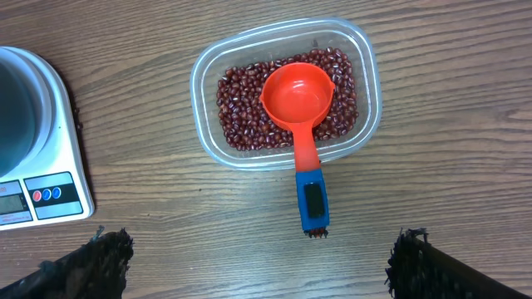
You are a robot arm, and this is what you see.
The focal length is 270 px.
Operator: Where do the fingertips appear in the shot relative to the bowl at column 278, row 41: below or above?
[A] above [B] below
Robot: B
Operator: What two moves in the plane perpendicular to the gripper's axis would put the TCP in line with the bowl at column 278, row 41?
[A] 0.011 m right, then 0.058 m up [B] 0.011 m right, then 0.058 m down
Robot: A
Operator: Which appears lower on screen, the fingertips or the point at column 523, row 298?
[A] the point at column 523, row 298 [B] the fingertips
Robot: A
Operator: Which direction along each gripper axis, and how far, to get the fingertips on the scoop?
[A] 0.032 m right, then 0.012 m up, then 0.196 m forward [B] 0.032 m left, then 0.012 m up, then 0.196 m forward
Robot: A
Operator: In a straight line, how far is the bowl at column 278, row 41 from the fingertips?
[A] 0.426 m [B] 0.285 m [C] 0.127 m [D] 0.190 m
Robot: D
